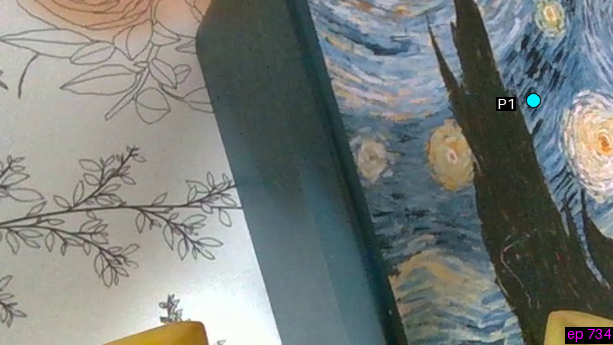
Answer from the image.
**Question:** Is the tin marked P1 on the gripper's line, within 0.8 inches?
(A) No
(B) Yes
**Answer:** (A)

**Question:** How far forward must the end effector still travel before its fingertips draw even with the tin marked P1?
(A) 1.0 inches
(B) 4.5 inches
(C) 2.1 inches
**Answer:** (A)

